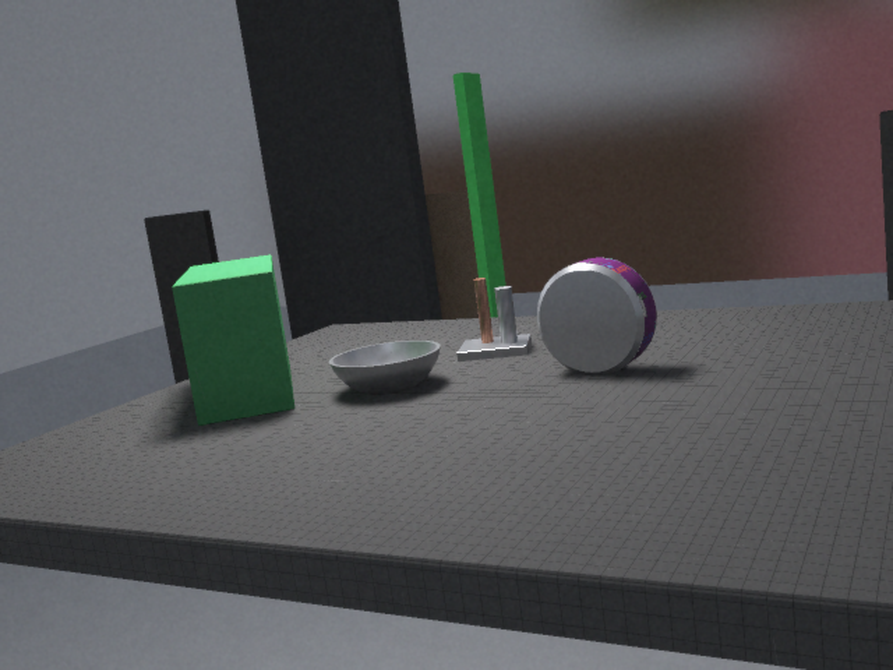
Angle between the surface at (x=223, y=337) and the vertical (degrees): 0°
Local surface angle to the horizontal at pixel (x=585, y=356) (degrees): 90°
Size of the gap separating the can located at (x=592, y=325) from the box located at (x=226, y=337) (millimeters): 193 mm
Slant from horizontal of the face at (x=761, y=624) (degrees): 90°
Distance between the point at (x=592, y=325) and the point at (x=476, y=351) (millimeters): 148 mm
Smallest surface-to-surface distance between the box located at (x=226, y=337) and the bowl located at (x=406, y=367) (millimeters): 32 mm
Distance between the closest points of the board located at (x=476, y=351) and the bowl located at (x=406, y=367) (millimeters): 45 mm
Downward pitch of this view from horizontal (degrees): 10°
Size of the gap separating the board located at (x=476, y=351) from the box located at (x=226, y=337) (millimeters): 143 mm
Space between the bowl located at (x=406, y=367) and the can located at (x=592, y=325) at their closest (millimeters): 80 mm
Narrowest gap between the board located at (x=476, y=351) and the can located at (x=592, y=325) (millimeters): 67 mm
